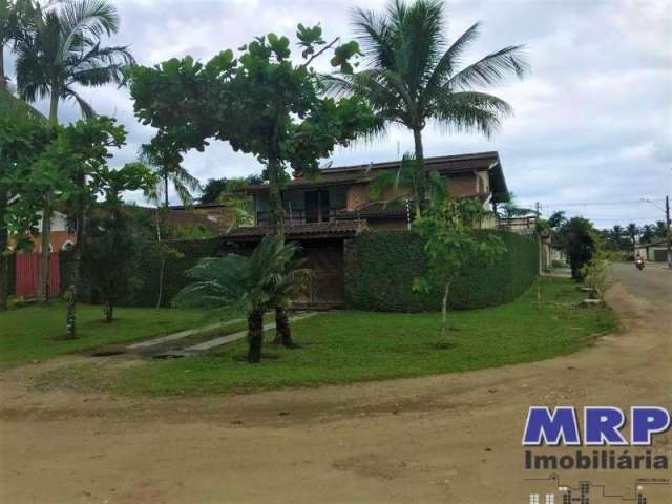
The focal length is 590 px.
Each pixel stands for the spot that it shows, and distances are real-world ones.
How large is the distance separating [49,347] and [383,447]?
29.7 feet

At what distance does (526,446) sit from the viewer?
16.8ft

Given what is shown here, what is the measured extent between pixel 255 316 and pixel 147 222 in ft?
30.2

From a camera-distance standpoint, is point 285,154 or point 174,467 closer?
point 174,467

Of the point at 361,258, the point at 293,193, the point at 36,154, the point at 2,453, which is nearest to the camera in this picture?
the point at 2,453

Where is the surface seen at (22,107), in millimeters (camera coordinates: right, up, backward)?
(-9076, 4181, -16984)

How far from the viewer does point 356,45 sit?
10.6 metres

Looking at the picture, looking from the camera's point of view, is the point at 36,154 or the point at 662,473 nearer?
the point at 662,473

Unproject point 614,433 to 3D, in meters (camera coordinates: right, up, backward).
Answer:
(2.59, -1.68, -5.45)

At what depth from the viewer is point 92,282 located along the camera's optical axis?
50.0ft

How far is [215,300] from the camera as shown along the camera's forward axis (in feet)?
29.6

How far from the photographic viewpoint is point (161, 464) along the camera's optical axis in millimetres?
4953

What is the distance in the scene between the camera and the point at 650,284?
86.5ft

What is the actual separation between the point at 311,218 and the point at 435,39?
1122 centimetres

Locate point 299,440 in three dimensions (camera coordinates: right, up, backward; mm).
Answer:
(-343, -1785, -5555)

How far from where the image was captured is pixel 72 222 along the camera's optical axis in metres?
15.0

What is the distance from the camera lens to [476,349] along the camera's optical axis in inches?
385

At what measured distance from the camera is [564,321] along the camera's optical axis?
1319 cm

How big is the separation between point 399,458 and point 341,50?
785cm

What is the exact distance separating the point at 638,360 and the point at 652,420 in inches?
130

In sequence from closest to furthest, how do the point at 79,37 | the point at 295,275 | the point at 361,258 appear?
the point at 295,275
the point at 361,258
the point at 79,37

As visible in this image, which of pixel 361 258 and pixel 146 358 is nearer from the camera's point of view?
pixel 146 358

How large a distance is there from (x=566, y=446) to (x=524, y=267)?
1943 centimetres
